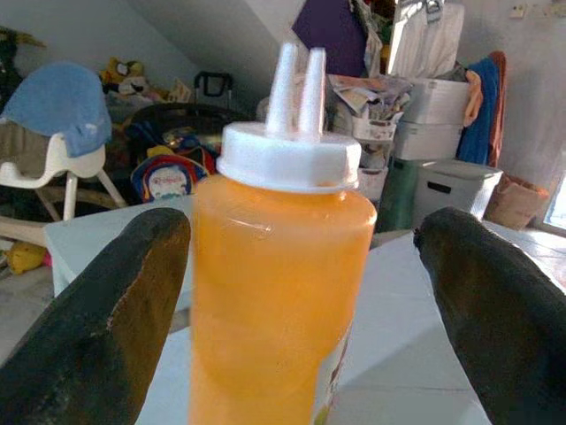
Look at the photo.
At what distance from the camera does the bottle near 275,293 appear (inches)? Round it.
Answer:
I'd estimate 4in.
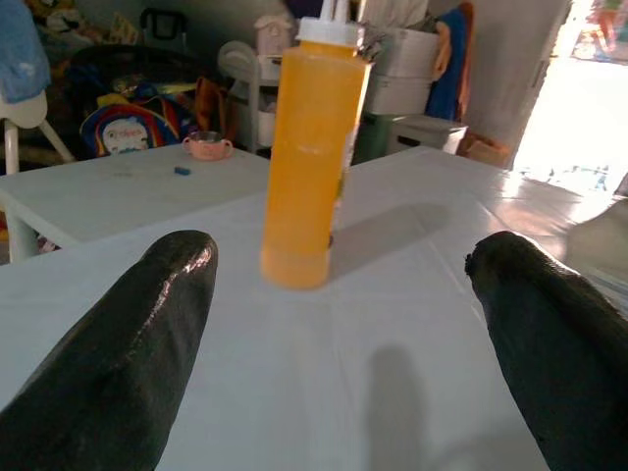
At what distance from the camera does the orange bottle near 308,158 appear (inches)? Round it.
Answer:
I'd estimate 10in.
